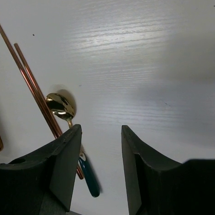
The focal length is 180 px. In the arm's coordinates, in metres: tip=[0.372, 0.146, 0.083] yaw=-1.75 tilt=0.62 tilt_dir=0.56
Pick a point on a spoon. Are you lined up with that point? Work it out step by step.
Spoon: at (61, 105)
Where the gripper would land if it went straight down: (128, 100)
Gap right in the picture: about -0.084 m
Gap up in the picture: about -0.016 m
Picture right, in the arm's axes = (cos(yaw), sin(yaw)) = (cos(-1.75), sin(-1.75)) = (-0.178, -0.984)
Picture up, in the arm's axes = (-sin(yaw), cos(yaw)) = (0.984, -0.178)
Move = gap right * picture right + gap up * picture up = -0.084 * (-0.178, -0.984) + (-0.016) * (0.984, -0.178) = (-0.001, 0.086) m
New position = tip + move = (0.372, 0.146) + (-0.001, 0.086) = (0.371, 0.232) m
Length of the move = sqrt((-0.001)^2 + 0.086^2) = 0.086 m
Lined up (within 0.02 m)? 0.086 >= 0.02, so no
